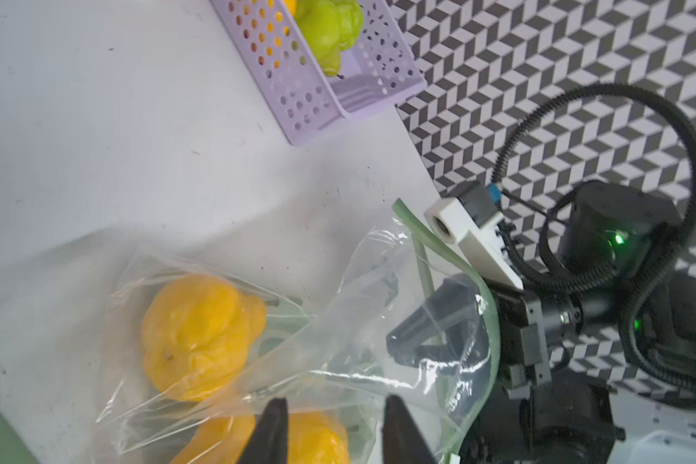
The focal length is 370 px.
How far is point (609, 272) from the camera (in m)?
0.28
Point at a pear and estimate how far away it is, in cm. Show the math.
Position in the image: (199, 335)
Edges: (146, 312), (244, 365)
Span in the image = √((244 - 146)² + (365 - 312)²) = 111 px
Real span ≈ 6.7 cm
Distance from the camera = focal length · real span / span in the image = 370 · 6.7 / 111 = 22.3 cm
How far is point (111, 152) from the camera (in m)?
0.27
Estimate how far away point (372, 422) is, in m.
0.30
